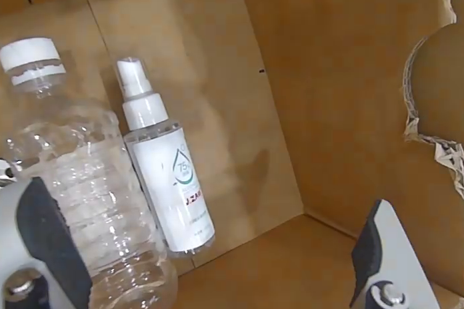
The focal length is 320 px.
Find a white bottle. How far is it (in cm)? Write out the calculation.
Location: (156, 141)
Endpoints: (126, 58), (195, 252)
Size in pixels = sqrt((195 - 126)**2 + (252 - 58)**2) = 206 px
Physical size ~ 13.6 cm
Depth = focal length * physical size / size in pixels = 320 * 13.6 / 206 = 21.1 cm
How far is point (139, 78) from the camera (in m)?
0.199
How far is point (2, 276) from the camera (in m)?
0.083
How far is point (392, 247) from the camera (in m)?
0.098
